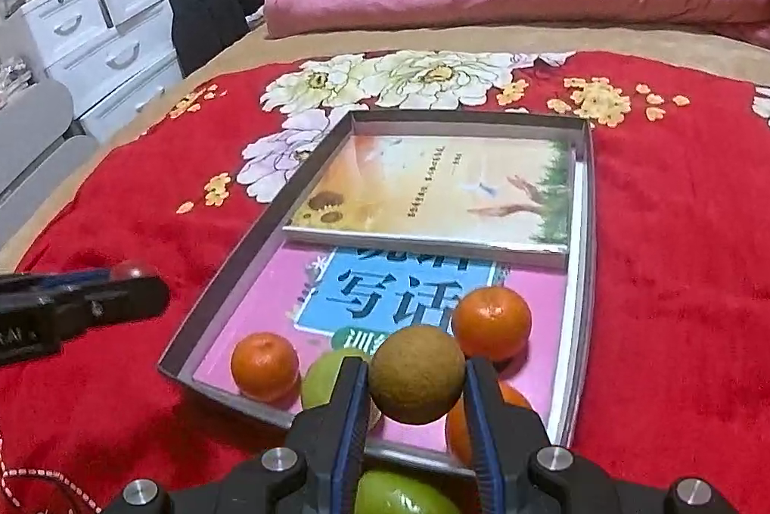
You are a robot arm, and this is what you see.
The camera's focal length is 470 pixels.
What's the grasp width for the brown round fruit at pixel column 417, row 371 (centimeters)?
Around 2.4 cm
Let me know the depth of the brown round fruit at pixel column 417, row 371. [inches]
Around 4.4 in
